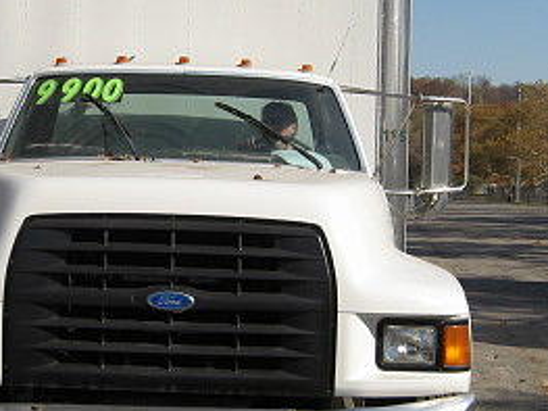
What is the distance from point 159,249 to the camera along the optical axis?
490 centimetres

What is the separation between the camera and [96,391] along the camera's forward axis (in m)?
4.85

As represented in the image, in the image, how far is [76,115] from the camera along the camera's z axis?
6.53 metres

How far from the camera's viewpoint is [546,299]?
19.1 m

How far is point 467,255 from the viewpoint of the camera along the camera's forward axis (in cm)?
2951

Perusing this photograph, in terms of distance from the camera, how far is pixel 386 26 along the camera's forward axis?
326 inches

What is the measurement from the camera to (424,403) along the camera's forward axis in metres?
4.99

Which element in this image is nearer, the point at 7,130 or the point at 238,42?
the point at 7,130

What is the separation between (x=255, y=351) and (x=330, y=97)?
232 cm

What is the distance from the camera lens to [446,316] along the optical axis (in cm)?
504

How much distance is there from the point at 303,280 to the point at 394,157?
3102 millimetres

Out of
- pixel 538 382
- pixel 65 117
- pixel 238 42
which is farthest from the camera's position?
pixel 538 382

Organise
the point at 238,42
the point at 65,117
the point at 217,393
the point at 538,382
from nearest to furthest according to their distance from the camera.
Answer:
the point at 217,393 < the point at 65,117 < the point at 238,42 < the point at 538,382

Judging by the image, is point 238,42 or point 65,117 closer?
point 65,117

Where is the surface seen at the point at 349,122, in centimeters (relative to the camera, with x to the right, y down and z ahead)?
(36, -41, 673)

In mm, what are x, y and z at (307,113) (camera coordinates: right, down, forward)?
(162, -452, 6756)

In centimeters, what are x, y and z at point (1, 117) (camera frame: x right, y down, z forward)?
(-160, -51, 789)

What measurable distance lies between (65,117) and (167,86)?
54 cm

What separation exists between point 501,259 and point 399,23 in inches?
809

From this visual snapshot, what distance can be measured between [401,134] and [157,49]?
1533 mm

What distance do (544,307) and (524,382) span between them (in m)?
7.11

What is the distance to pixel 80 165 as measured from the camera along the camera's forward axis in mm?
5706

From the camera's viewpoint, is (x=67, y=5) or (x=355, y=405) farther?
(x=67, y=5)
